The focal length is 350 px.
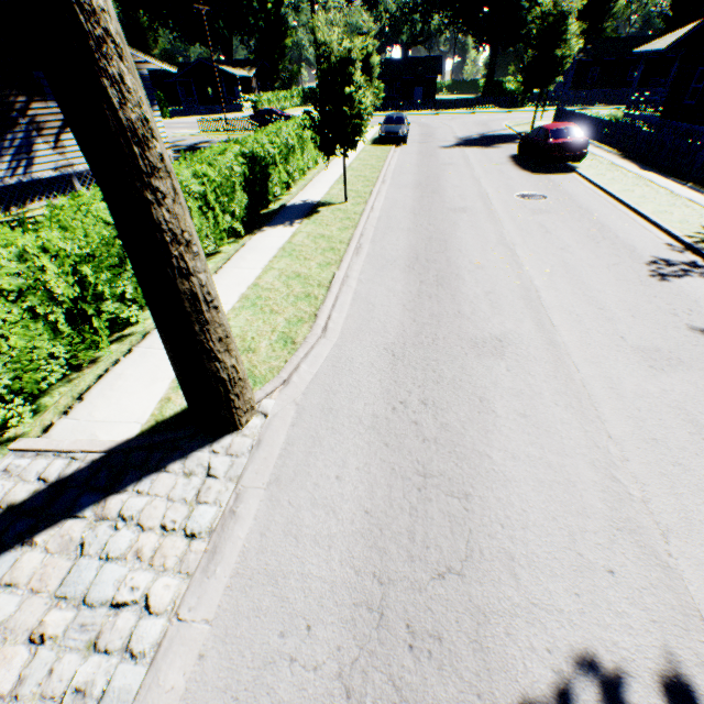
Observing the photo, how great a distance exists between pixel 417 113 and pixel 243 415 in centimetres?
4729

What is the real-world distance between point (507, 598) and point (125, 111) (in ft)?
17.5

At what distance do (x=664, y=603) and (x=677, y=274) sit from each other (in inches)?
313

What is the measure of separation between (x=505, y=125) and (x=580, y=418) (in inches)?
1337

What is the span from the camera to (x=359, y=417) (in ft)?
16.6

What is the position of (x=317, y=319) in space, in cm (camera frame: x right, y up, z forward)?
(-69, 65, 701)

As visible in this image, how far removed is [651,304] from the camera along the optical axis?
7180mm

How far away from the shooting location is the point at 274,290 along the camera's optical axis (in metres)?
8.02

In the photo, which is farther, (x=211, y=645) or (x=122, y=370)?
(x=122, y=370)

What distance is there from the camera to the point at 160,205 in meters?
3.24

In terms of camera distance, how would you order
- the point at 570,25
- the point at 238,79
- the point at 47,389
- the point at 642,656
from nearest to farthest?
1. the point at 642,656
2. the point at 47,389
3. the point at 570,25
4. the point at 238,79

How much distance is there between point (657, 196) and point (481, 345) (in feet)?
39.1

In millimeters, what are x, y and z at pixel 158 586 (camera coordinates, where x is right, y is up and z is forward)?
(-1883, -2291, 3434)

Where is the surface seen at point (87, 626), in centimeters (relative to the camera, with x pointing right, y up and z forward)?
(-241, -250, 320)

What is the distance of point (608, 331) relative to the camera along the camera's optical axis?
6492 mm

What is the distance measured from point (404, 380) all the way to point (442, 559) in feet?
8.75

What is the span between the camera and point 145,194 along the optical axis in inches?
124

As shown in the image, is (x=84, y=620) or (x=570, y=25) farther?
(x=570, y=25)

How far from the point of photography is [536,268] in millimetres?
8617

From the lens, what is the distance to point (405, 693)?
279cm

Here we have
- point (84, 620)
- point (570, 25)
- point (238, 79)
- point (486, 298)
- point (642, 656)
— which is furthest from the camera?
point (238, 79)

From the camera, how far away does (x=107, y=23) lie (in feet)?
8.39

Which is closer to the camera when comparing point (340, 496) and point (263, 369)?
point (340, 496)
